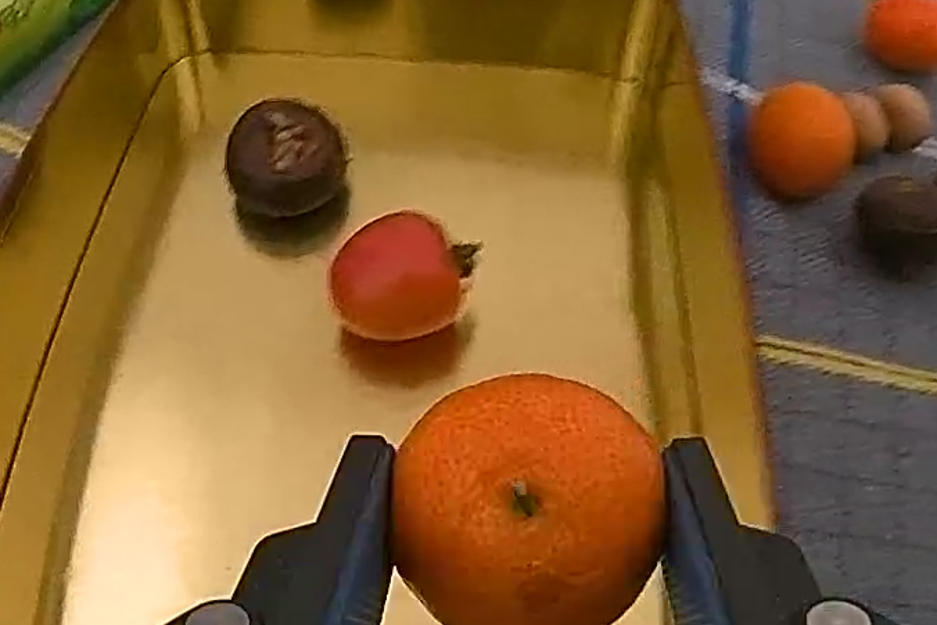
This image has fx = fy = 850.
After rotating the image 180 degrees, would the red fruit seen at (399, 275) be shown lower than the orange seen at (531, 488)? -> Yes.
If a banner gradually covered the image from the top down, which of the red fruit seen at (399, 275) or the orange seen at (531, 488) would be hidden first? -> The red fruit.
